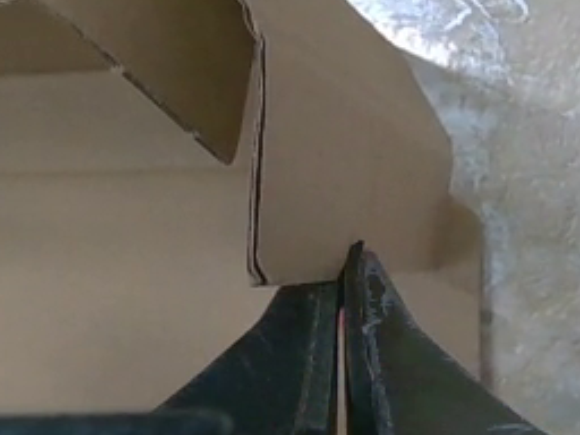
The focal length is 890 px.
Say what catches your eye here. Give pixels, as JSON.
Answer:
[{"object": "upright side wall", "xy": [354, 128]}]

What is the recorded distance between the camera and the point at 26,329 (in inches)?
10.02

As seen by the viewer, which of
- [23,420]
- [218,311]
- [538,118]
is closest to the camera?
[23,420]

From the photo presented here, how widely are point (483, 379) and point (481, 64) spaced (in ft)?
0.253

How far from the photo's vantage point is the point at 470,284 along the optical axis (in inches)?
8.54

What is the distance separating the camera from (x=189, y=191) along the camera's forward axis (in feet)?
0.789

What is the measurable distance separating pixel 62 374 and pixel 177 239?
51mm

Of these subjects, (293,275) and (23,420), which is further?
(293,275)

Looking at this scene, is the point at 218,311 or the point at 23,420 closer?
the point at 23,420

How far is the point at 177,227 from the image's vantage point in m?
0.242

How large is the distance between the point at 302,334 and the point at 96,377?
0.157 m

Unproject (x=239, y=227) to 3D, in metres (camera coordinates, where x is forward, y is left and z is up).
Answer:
(0.237, 0.013, -0.002)

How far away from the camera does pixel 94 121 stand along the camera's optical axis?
9.75 inches

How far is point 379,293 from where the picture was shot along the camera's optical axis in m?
0.120

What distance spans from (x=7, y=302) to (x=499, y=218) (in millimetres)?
138

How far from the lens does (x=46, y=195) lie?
9.90 inches

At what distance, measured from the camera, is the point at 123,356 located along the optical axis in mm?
247

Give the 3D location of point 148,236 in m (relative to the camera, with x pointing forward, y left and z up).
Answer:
(0.244, 0.038, -0.005)
